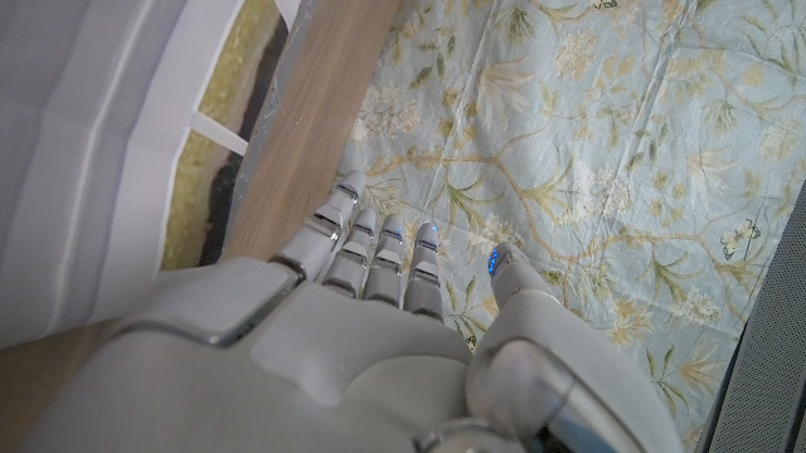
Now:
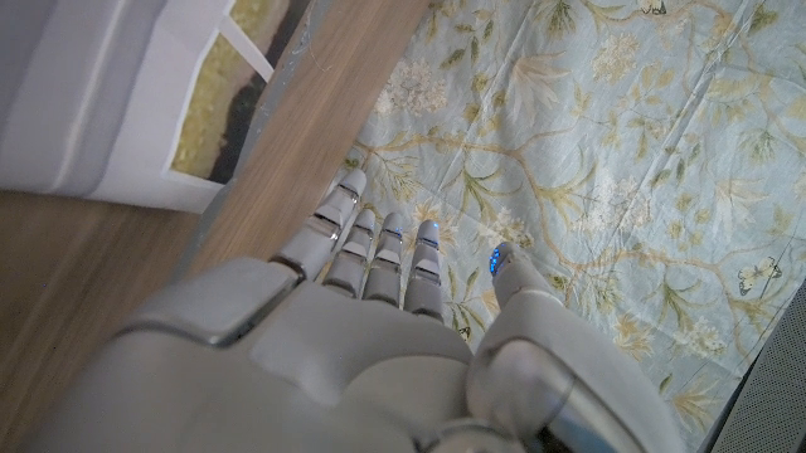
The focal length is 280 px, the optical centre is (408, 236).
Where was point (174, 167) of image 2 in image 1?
[164, 268]
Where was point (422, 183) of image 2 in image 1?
[408, 202]
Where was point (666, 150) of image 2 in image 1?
[637, 134]
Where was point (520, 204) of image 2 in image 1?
[506, 208]
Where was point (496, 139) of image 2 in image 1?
[474, 148]
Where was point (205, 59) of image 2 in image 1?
[181, 157]
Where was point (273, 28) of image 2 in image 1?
[243, 106]
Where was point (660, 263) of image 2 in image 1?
[647, 242]
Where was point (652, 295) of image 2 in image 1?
[644, 273]
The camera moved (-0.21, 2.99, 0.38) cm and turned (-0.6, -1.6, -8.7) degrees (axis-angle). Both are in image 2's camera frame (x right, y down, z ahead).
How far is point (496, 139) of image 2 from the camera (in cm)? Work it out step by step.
Same point in image 1: (474, 148)
Lens distortion: small
Without the rotation = (474, 148) rotated by (0.6, 1.6, 8.7) degrees = (495, 156)
Parallax in y = 156 - 139 = 17 px
Pixels from centre = 156 - 236 = -80 px
Depth = (focal length * move down - pixels from centre * move ahead) / parallax = (280 * 2.99 - (-80) * 0.38) / 17 = (837.2 - (-30.4)) / 17 = 867.6 / 17 = 51.0 cm
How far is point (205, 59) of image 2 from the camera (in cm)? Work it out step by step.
Same point in image 1: (181, 157)
Lens distortion: small, but non-square pixels can throw off triangulation
Depth ≈ 15.5 cm
